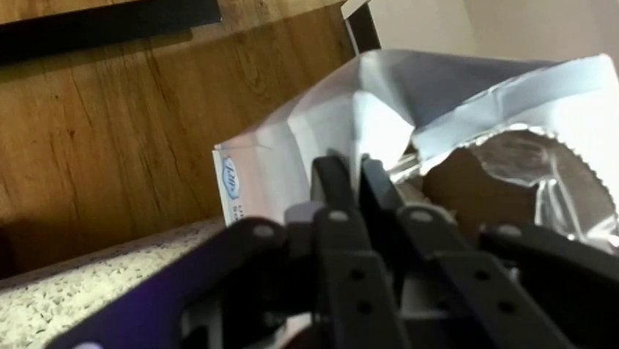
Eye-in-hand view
<question>i need the depth for the point at (142, 101)
I need it in feet.</question>
<answer>3.7</answer>
<question>Which is further off, the point at (390, 328) or the point at (223, 87)?</question>
<answer>point at (223, 87)</answer>
<question>What's the distance from my viewpoint to the point at (365, 14) in feet?</question>
<answer>4.2</answer>
<question>Which is further into the scene, the point at (293, 21) or the point at (55, 298)?</question>
<answer>point at (293, 21)</answer>
<question>i need the depth for the point at (310, 76)
I need it in feet.</question>
<answer>4.2</answer>
<question>Distance of the point at (142, 101) relative to the point at (365, 14) in feet?</question>
<answer>1.8</answer>
<question>Calculate the distance from the point at (55, 298) to the point at (310, 76). I need it in feet.</question>
<answer>3.5</answer>
